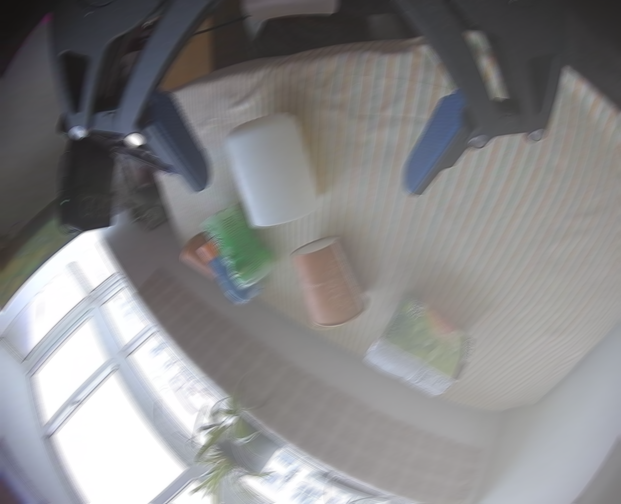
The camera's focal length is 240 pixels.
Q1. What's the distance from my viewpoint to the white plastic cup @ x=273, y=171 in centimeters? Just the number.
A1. 19.0

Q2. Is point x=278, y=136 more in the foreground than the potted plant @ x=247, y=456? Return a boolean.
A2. True

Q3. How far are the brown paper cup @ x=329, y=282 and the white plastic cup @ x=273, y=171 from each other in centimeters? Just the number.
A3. 12.0

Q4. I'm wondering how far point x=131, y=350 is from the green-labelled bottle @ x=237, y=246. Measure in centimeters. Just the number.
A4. 153.3

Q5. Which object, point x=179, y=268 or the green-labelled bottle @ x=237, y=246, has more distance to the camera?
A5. point x=179, y=268

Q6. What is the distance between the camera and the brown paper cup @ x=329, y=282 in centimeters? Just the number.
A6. 24.1

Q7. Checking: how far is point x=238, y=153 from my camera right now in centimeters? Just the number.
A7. 18.6

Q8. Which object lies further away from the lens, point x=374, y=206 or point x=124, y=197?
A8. point x=124, y=197

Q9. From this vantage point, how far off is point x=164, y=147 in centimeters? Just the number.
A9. 6.8

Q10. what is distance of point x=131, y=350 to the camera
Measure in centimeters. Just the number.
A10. 118.9

